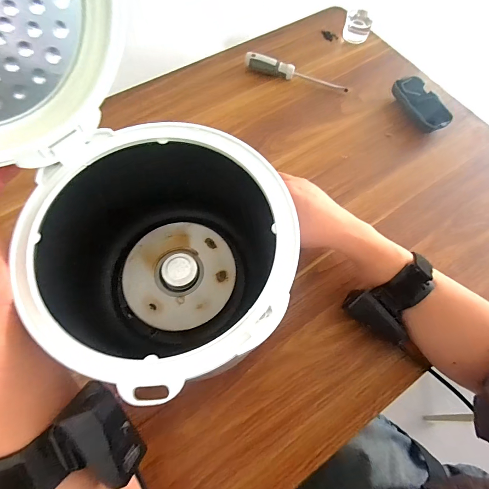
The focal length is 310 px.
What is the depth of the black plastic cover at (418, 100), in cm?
51.2
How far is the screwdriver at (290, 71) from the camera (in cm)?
53.4
